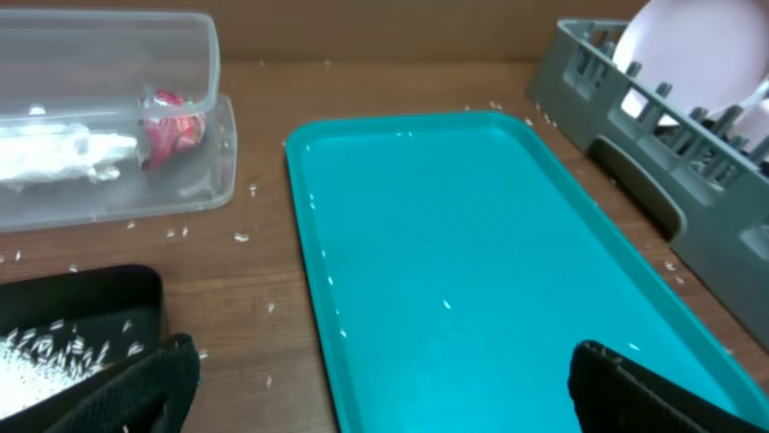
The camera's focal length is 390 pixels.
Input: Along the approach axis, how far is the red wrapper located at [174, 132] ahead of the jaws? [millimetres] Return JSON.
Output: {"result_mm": 234}
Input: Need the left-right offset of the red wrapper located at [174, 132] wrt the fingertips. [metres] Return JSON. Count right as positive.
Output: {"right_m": -0.166}
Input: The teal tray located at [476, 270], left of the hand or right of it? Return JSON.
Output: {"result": "right"}
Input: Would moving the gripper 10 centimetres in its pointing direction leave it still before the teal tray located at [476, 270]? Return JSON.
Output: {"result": true}
